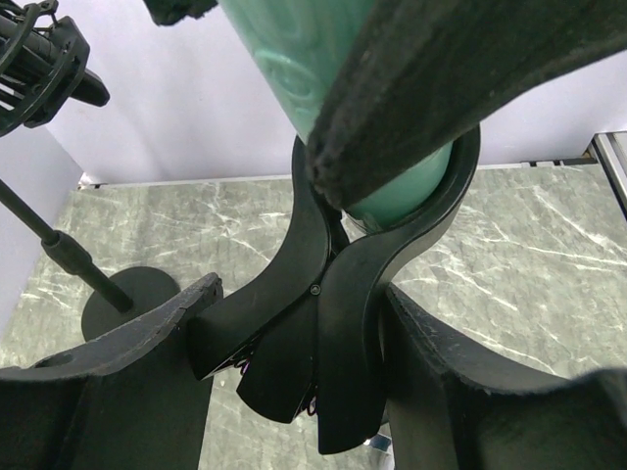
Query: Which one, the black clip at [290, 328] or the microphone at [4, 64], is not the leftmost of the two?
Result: the black clip
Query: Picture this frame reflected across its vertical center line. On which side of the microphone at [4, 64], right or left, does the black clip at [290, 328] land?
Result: left
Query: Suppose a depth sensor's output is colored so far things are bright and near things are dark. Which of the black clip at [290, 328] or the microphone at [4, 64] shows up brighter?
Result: the microphone
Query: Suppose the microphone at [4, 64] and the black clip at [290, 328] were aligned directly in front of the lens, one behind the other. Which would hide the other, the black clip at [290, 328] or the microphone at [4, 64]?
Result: the black clip
